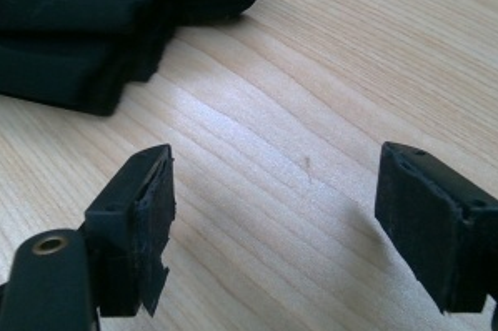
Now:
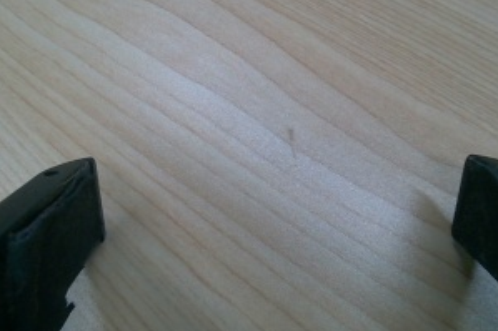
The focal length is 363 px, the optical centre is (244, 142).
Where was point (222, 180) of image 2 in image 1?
[246, 202]
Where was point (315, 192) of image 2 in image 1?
[329, 214]
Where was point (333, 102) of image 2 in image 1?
[346, 133]
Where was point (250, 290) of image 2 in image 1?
[270, 300]
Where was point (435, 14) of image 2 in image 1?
[441, 53]
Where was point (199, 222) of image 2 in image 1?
[225, 238]
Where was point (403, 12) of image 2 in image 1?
[412, 51]
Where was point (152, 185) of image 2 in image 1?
[184, 205]
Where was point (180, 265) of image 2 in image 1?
[209, 276]
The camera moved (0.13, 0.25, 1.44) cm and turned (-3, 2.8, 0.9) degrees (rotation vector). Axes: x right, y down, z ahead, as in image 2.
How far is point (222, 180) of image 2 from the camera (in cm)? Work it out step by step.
Same point in image 1: (246, 202)
Lens distortion: small
Without the rotation = (246, 202) rotated by (3, -2.8, -0.9) degrees = (229, 183)
Parallax in x = 229 - 222 = 7 px, too small to triangulate
Estimated depth ~ 10.3 cm
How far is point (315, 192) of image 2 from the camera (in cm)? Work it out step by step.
Same point in image 1: (329, 214)
Lens distortion: small
Without the rotation = (329, 214) rotated by (3, -2.8, -0.9) degrees = (311, 193)
Parallax in x = 311 - 315 = -4 px, too small to triangulate
Estimated depth ~ 10.2 cm
